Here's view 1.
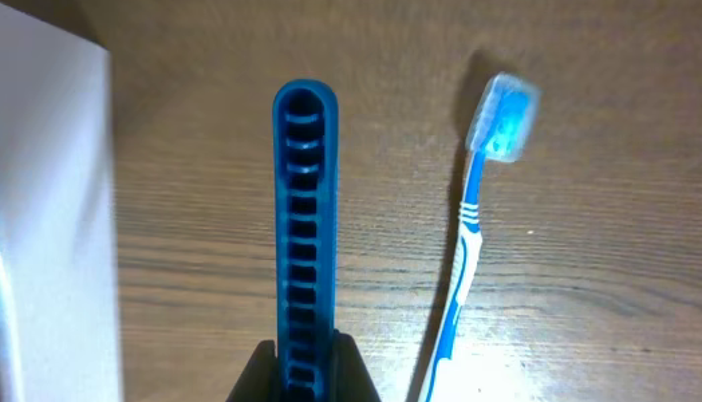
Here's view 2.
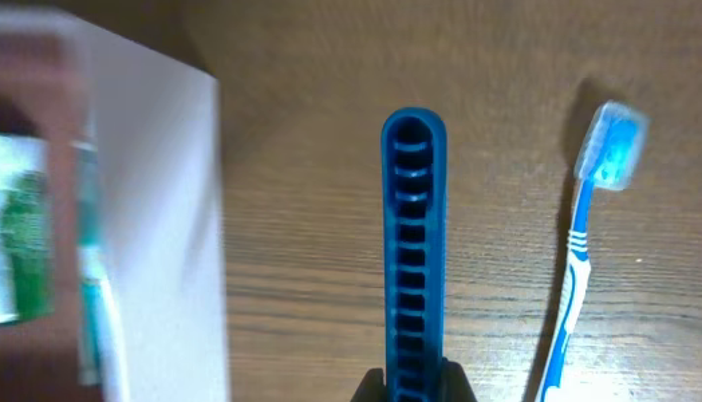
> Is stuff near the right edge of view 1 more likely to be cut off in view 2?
Yes.
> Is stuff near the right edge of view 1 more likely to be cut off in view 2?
Yes.
